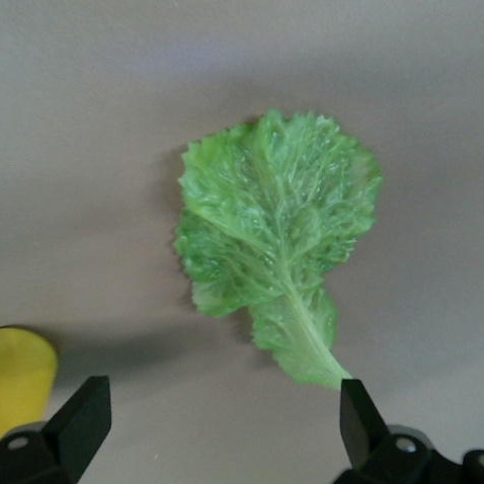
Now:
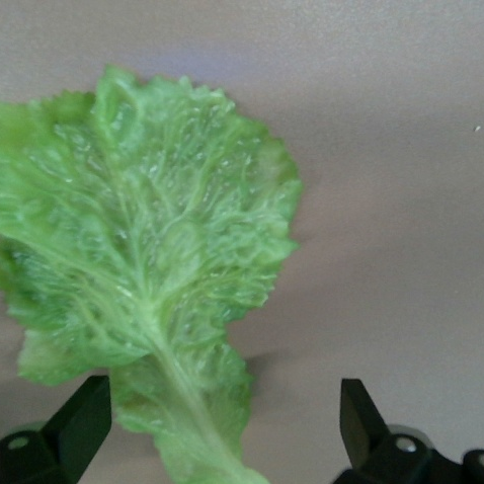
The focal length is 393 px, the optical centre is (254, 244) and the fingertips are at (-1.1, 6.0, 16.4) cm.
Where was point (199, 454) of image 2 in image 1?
[311, 360]
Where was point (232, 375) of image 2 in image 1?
[326, 309]
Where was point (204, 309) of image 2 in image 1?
[308, 264]
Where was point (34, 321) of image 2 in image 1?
[200, 275]
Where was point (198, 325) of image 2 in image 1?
[309, 275]
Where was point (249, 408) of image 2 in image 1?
[335, 331]
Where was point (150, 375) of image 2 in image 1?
[280, 308]
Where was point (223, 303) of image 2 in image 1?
[319, 260]
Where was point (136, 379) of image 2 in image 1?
[270, 311]
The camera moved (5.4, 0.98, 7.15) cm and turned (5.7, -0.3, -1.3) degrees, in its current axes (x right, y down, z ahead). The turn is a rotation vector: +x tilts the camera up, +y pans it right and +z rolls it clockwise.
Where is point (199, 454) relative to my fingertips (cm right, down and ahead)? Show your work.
Same point in image 1: (311, 360)
Lens distortion: small
With the camera's turn undone = (311, 360) rotated by (-5.7, 0.3, 1.3) degrees = (312, 405)
Disparity in x = 312 - 199 = 113 px
Pixels from centre = 312 - 254 = 58 px
Depth = (focal length × move right - pixels from centre × move ahead) / disparity = (393 × 5.4 - 58 × 7.15) / 113 = (2122.2 - 414.7) / 113 = 1707.5 / 113 = 15.1 cm
Right of the camera = (x - centre x) × depth / focal length = (199 - 254) × 15.1 / 393 = -2.1 cm
Down from the camera = (y - centre y) × depth / focal length = (454 - 244) × 15.1 / 393 = 8.1 cm
Offset = (right, down, depth) - fingertips = (-2.1, 8.1, 15.1) - (-1.1, 6.0, 16.4) = (-1.0, 2.1, -1.3) cm
Between the fingers? no
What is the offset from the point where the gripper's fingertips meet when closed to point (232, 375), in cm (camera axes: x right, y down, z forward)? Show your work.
Same point in image 1: (326, 309)
Lens distortion: small
With the camera's turn undone = (326, 309) rotated by (-5.7, 0.3, 1.3) degrees = (328, 352)
Disparity in x = 328 - 232 = 96 px
Pixels from centre = 328 - 254 = 74 px
Depth = (focal length × move right - pixels from centre × move ahead) / disparity = (393 × 5.4 - 74 × 7.15) / 96 = (2122.2 - 529.1) / 96 = 1593.1 / 96 = 16.6 cm
Right of the camera = (x - centre x) × depth / focal length = (232 - 254) × 16.6 / 393 = -0.9 cm
Down from the camera = (y - centre y) × depth / focal length = (375 - 244) × 16.6 / 393 = 5.5 cm
Offset = (right, down, depth) - fingertips = (-0.9, 5.5, 16.6) - (-1.1, 6.0, 16.4) = (0.2, -0.5, 0.2) cm
Between the fingers? yes
